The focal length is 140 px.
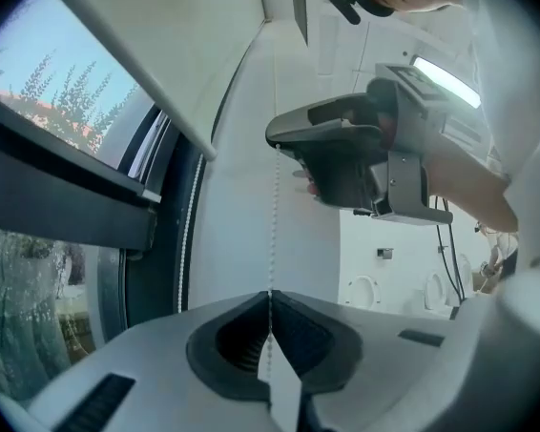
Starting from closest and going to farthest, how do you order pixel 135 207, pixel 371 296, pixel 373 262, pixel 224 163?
pixel 135 207 → pixel 224 163 → pixel 371 296 → pixel 373 262

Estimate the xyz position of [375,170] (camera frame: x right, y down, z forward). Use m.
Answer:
(0.082, -0.036, 0.096)

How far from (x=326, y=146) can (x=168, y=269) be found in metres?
0.25

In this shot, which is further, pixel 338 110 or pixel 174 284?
pixel 174 284

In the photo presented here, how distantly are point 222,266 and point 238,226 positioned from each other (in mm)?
65

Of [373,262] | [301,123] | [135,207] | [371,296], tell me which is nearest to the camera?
[301,123]

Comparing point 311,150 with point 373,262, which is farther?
point 373,262

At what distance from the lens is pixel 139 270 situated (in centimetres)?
17.5

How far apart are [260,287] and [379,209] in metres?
0.17

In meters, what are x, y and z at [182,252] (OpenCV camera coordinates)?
(-0.131, 0.053, 0.191)

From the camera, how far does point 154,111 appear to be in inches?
8.67

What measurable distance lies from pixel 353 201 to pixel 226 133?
0.26 meters

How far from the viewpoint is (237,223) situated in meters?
0.21

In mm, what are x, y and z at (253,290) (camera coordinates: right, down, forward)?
(-23, 105, 187)

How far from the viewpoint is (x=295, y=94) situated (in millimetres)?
264

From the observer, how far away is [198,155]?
22.4 cm

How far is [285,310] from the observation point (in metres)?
0.08

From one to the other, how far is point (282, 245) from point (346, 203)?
9.9 centimetres

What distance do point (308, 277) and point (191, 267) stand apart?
0.18 metres

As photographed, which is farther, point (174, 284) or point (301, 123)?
point (174, 284)

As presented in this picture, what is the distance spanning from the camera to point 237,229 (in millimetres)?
211

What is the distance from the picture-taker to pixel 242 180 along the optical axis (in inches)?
9.03

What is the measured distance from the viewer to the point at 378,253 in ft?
4.88
